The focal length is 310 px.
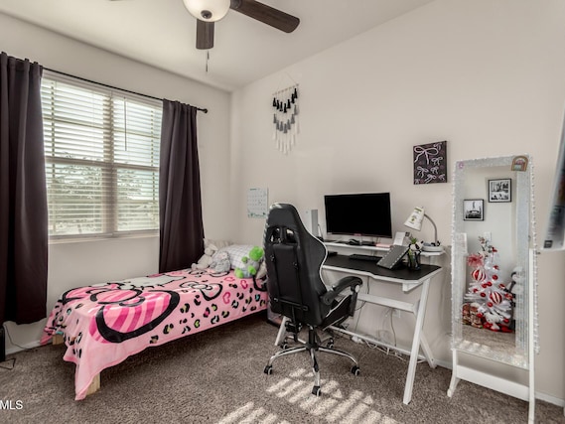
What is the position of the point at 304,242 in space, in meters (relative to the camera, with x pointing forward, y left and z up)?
(2.08, -0.14, -0.21)

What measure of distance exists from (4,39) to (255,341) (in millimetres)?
3362

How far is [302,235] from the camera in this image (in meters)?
2.09

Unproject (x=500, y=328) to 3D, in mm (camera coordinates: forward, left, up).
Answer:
(2071, -1418, -757)

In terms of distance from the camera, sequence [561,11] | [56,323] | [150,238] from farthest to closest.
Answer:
[150,238]
[56,323]
[561,11]

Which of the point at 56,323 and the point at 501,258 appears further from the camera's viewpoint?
the point at 56,323

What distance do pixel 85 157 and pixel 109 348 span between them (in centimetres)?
184

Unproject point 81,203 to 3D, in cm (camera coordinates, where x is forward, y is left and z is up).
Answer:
(289, 193, 9)

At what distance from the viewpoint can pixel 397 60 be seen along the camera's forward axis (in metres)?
2.68

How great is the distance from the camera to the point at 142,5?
2369 mm

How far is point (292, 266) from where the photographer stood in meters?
2.14

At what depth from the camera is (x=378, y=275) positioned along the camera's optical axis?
2.13 m

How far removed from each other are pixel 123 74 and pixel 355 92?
2.40 meters

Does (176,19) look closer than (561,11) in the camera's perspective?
No

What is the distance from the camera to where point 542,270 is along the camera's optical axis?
2.05 metres

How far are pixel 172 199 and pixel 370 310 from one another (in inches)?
92.5

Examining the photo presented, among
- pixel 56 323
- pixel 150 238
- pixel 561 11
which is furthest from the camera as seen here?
pixel 150 238

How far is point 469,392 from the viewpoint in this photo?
2114 mm

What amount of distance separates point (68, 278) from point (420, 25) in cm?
377

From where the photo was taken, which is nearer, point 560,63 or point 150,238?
point 560,63

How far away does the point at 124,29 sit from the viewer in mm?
2694

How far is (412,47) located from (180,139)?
2.47 metres

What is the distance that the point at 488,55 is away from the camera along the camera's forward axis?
2.24 meters
